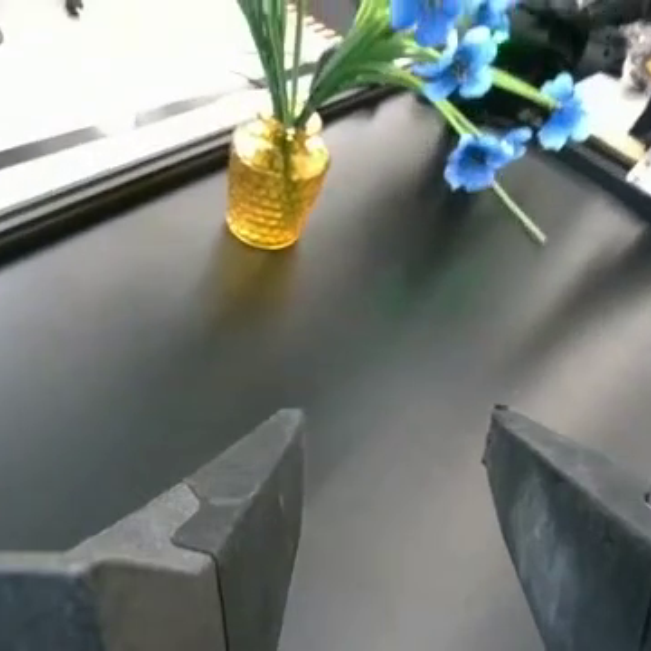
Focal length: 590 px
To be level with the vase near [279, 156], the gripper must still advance 330 mm.
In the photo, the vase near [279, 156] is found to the left of the gripper.
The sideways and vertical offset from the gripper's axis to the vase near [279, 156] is 59 mm to the left and 30 mm up.
